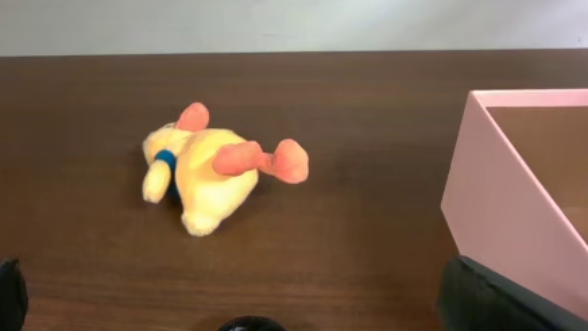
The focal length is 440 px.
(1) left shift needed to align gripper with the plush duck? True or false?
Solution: True
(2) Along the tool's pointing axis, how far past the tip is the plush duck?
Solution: About 8.0 inches.
